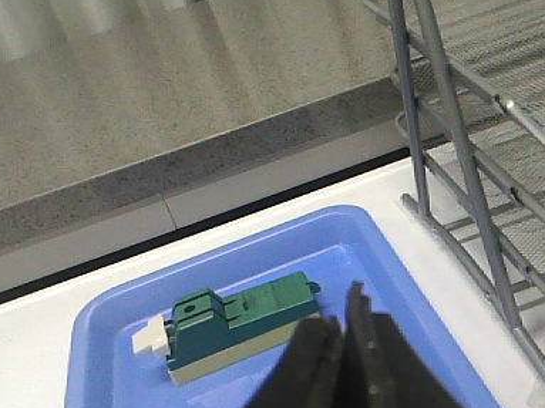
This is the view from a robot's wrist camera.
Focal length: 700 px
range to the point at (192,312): 523 mm
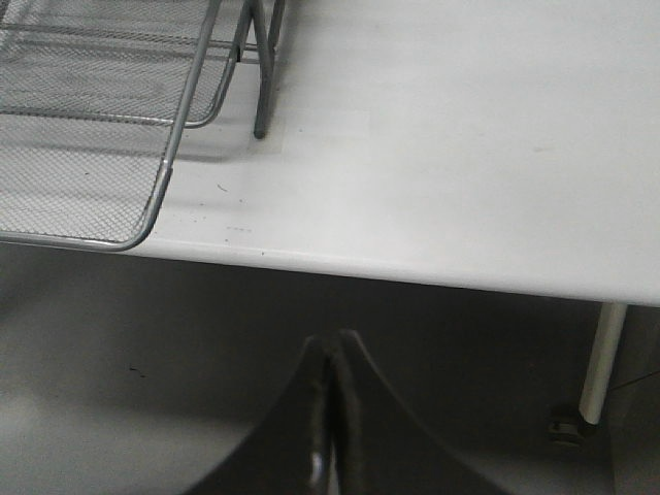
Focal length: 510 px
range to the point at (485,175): 427 mm
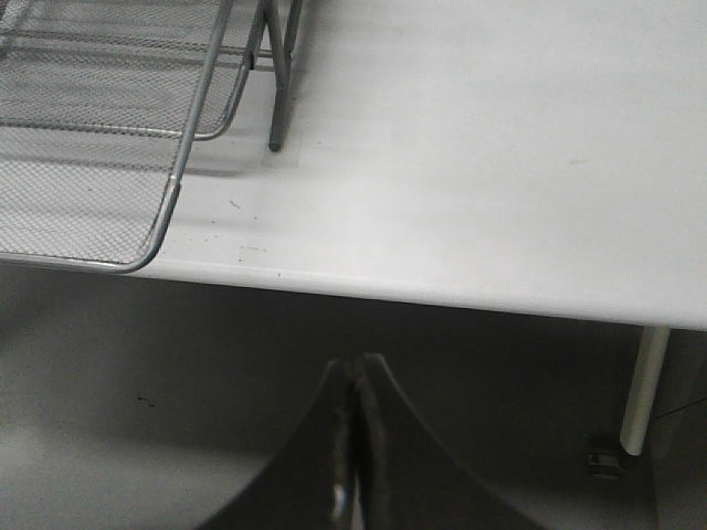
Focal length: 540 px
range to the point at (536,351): 1104 mm
